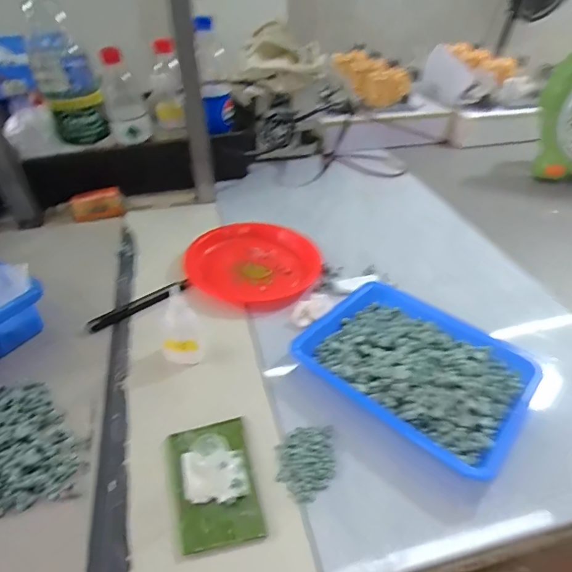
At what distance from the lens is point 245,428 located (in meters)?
0.384

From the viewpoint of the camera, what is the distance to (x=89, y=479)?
342 millimetres

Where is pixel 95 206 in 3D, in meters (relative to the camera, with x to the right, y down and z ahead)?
(-0.299, -0.125, 0.658)

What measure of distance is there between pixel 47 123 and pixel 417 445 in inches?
29.68

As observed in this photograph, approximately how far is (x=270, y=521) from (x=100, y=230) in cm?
52.9

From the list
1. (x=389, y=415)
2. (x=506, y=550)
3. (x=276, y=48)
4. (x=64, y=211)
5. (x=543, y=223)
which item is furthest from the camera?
(x=276, y=48)

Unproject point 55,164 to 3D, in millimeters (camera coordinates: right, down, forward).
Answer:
(-346, -182, 630)

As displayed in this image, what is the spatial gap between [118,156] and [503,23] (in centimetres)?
252.0

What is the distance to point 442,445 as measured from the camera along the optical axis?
0.372 m

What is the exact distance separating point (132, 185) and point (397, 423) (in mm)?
595

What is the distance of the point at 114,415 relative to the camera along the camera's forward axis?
391mm

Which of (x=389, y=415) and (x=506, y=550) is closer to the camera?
(x=506, y=550)

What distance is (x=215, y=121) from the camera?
695mm

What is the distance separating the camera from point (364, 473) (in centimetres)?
36.3

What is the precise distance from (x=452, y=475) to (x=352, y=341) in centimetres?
15.8

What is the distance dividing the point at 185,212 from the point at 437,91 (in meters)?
0.713

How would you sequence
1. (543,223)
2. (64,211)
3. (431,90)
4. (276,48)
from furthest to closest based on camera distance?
(431,90), (276,48), (543,223), (64,211)

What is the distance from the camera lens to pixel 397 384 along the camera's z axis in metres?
0.408

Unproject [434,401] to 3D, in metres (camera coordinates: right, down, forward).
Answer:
(0.139, 0.108, 0.393)

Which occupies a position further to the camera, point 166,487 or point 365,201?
point 365,201

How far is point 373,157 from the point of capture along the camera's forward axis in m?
0.866

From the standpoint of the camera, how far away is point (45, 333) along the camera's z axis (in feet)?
1.526
